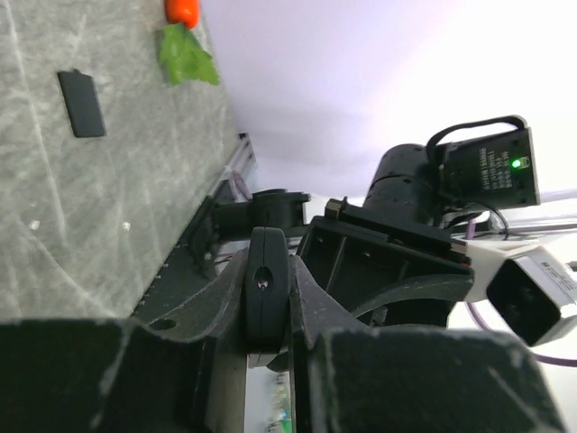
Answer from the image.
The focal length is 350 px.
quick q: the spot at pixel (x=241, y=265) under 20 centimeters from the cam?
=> yes
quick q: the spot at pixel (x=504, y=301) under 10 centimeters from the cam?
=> no
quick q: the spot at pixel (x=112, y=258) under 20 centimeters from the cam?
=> no
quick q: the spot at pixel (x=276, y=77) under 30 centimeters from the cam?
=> no
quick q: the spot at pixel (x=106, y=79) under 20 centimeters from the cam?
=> no
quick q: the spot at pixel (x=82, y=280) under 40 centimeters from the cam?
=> yes
